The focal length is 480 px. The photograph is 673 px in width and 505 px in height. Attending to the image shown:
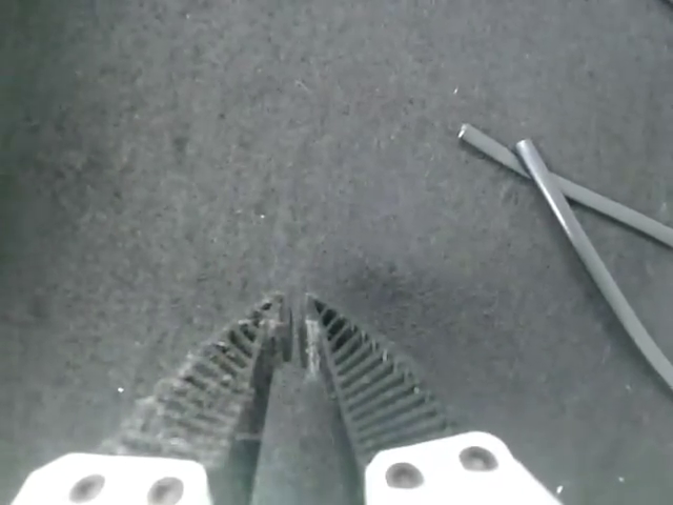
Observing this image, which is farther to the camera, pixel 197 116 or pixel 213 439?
pixel 197 116

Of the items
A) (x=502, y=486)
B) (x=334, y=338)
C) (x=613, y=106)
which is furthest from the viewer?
(x=613, y=106)

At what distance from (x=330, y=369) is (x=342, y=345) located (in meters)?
0.010

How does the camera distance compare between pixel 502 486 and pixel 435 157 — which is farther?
pixel 435 157

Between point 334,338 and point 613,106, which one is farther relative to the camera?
point 613,106

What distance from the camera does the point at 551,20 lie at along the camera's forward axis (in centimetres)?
14.9

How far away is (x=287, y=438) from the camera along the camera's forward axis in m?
0.151

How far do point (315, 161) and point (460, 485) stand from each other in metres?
0.102

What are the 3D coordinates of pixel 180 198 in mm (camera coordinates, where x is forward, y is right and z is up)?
(149, -47, 15)

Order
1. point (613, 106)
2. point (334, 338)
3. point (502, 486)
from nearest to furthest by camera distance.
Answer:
1. point (502, 486)
2. point (334, 338)
3. point (613, 106)

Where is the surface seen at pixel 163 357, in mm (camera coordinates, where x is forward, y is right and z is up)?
(151, -53, -35)

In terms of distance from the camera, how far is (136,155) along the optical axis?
14.9 cm

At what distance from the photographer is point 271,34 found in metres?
0.149

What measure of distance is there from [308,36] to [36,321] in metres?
0.124

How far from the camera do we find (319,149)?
5.88 inches

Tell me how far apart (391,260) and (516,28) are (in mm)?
81

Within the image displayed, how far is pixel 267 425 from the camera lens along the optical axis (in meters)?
0.151

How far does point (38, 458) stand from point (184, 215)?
0.090m

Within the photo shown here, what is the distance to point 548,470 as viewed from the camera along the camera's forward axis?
151 mm

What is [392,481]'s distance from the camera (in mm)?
75

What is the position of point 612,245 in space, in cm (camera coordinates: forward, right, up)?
(14.9, 8.7, 0.0)

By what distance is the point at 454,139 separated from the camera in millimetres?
149

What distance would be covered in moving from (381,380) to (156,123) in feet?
0.347
